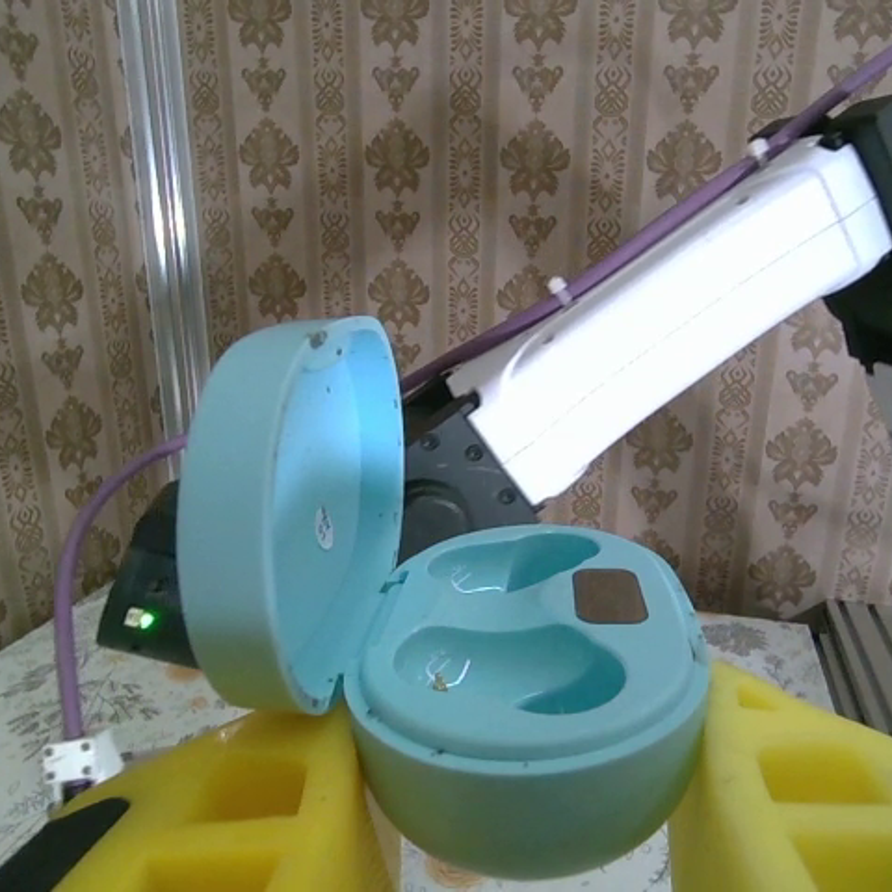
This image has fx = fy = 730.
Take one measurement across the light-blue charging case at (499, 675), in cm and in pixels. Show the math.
True size ~ 6.1 cm
Endpoints: (193, 420), (667, 815)
Size in the image = sqrt((667 - 193)**2 + (815 - 420)**2) = 617 px
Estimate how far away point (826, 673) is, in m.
0.65
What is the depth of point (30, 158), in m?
0.63
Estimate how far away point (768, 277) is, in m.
0.29
